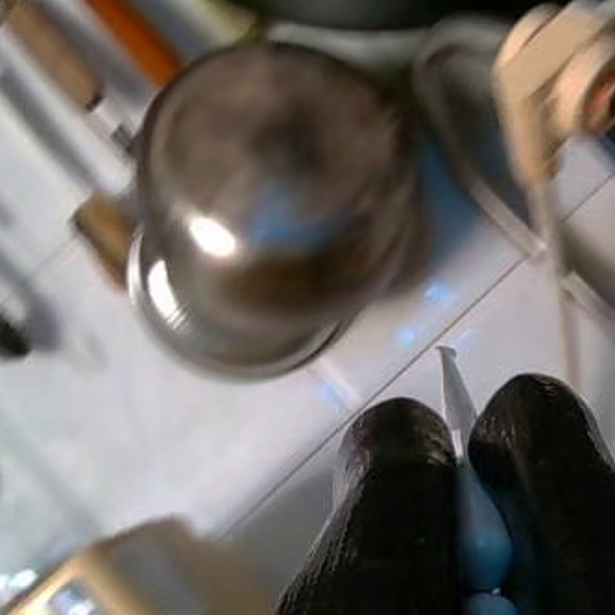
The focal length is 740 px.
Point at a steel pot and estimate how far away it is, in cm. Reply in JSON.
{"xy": [276, 180], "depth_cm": 41.5}
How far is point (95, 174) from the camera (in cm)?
55.6
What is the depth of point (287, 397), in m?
0.53
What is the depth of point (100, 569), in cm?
33.2
